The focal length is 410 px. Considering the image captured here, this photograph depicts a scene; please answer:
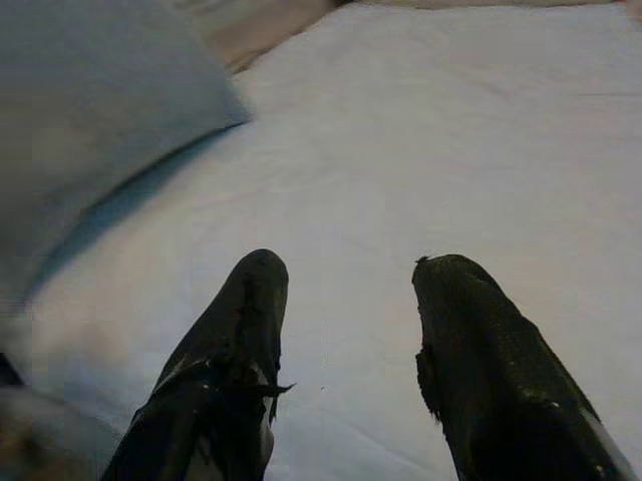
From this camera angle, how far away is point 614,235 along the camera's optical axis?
0.378 meters

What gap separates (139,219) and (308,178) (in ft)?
0.619

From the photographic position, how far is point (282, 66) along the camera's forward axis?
2.572 ft

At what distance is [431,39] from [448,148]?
447 millimetres

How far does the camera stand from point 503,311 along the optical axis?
72 millimetres

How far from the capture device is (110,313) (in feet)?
1.197

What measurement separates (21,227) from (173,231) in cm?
12.7

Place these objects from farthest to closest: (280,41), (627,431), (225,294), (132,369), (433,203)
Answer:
(280,41) → (433,203) → (132,369) → (627,431) → (225,294)

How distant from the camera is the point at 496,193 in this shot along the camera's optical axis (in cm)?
43.6

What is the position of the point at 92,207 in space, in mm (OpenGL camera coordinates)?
(-232, 30, -418)

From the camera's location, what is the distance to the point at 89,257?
41.1 centimetres

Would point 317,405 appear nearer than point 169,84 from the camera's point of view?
Yes

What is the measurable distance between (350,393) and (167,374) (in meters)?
0.244

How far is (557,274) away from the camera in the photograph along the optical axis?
1.146 feet

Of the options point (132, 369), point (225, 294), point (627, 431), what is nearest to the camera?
point (225, 294)

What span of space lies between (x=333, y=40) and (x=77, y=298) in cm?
72.1

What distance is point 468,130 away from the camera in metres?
0.540

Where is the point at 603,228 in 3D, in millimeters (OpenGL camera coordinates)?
(272, 7, -386)

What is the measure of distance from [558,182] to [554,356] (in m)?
0.449

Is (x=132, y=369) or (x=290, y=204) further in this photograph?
(x=290, y=204)

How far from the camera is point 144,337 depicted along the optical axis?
0.348 meters

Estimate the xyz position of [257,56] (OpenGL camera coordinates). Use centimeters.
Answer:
(-12.5, 36.7, -82.6)

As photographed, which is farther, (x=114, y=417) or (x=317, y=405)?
(x=114, y=417)
